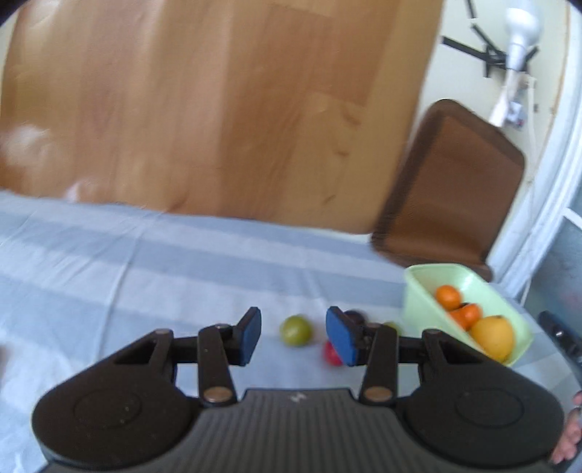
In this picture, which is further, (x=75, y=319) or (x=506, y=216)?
(x=506, y=216)

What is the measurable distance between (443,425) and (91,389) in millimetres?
88

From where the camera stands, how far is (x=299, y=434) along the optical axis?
0.154ft

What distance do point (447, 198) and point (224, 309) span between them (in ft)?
1.459

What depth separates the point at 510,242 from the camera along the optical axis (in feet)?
1.845

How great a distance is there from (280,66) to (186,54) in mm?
134

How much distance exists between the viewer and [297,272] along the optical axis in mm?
329

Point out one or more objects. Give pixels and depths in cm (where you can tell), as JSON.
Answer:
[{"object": "dark plum-like fruit", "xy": [351, 315]}, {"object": "blue-and-white striped tablecloth", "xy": [146, 262], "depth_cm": 25.7}, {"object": "round green fruit", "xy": [297, 329], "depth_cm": 21.7}, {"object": "small red fruit", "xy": [332, 354]}]

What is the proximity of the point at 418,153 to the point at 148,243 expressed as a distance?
1.378 feet

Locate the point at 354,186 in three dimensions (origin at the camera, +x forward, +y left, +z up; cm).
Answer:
(43.3, -9.3, 10.6)

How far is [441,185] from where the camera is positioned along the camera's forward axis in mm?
438

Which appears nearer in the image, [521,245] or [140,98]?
[140,98]

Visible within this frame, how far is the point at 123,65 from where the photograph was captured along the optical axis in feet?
0.845

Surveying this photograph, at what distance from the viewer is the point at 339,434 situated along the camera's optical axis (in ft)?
0.153

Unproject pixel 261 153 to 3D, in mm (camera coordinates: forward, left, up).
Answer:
(377, 53, 142)

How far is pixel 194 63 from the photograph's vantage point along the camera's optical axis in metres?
0.285

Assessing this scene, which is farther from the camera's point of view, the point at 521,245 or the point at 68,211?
the point at 521,245

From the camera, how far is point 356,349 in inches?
3.81
